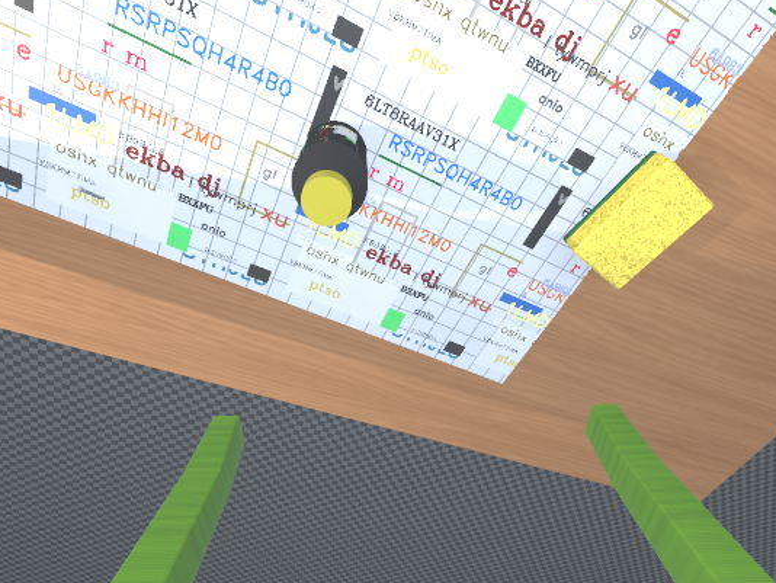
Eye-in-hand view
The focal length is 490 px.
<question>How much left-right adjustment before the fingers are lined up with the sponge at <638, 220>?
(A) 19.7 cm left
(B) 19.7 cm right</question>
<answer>B</answer>
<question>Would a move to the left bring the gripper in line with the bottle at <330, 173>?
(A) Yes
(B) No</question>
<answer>A</answer>
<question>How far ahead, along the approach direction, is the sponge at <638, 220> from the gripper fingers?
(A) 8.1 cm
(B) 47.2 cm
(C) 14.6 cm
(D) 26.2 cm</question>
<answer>D</answer>
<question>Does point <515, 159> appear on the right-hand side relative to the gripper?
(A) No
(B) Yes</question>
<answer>B</answer>
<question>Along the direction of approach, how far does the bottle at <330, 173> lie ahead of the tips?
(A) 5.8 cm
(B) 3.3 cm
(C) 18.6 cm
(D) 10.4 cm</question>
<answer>C</answer>
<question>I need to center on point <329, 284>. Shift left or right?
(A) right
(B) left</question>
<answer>B</answer>
